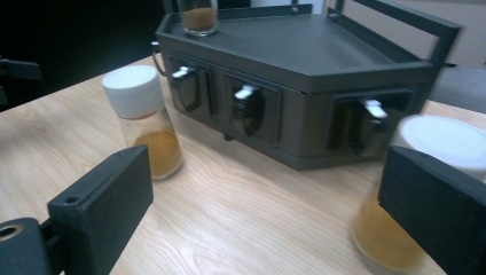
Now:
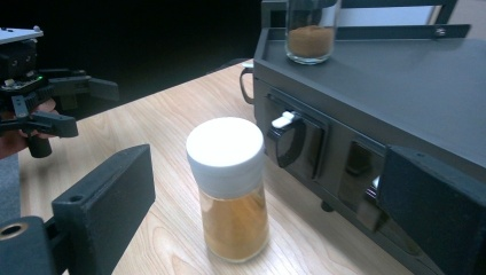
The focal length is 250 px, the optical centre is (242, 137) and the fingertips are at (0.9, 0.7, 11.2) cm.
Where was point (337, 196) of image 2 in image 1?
[229, 124]
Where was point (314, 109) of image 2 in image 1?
[201, 60]
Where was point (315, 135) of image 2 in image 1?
[205, 80]
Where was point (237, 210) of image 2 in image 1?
[155, 140]
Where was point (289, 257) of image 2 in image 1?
[199, 170]
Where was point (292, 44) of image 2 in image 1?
[186, 21]
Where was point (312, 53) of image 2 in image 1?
[201, 26]
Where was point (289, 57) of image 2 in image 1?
[187, 33]
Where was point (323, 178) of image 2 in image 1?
[219, 115]
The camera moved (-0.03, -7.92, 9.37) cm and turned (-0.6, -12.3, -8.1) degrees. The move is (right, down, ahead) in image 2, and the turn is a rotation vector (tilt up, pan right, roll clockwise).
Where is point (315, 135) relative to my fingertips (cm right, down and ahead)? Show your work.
Match in image 1: (205, 80)
Lens distortion: small
With the camera's turn undone = (205, 80) rotated by (0.6, 12.3, 8.1) degrees = (267, 77)
Parallax in y = 77 - 135 = -58 px
Pixels from centre = 77 - 137 = -60 px
Depth = (focal length * move down - pixels from centre * move ahead) / parallax = (250 * (-7.92) - (-60) * 9.37) / (-58) = (-1980 - (-562.2)) / (-58) = -1417.8 / (-58) = 24.4 cm
Right of the camera = (x - centre x) * depth / focal length = (315 - 242) * 24.4 / 250 = 7.1 cm
Down from the camera = (y - centre y) * depth / focal length = (135 - 137) * 24.4 / 250 = -0.2 cm
Offset = (right, down, depth) - fingertips = (7.1, -0.2, 24.4) - (0.9, 0.7, 11.2) = (6.2, -0.9, 13.2) cm
Would closing now pinch that exact spot? no
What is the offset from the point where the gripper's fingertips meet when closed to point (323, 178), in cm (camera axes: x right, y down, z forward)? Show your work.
Match in image 1: (219, 115)
Lens distortion: small
With the camera's turn undone = (219, 115) rotated by (0.6, 12.3, 8.1) degrees = (276, 113)
Parallax in y = 113 - 178 = -65 px
Pixels from centre = 113 - 137 = -24 px
Depth = (focal length * move down - pixels from centre * move ahead) / parallax = (250 * (-7.92) - (-24) * 9.37) / (-65) = (-1980 - (-224.88)) / (-65) = -1755.12 / (-65) = 27.0 cm
Right of the camera = (x - centre x) * depth / focal length = (323 - 242) * 27.0 / 250 = 8.7 cm
Down from the camera = (y - centre y) * depth / focal length = (178 - 137) * 27.0 / 250 = 4.4 cm
Offset = (right, down, depth) - fingertips = (8.7, 4.4, 27.0) - (0.9, 0.7, 11.2) = (7.8, 3.7, 15.8) cm
Would closing now pinch that exact spot? no
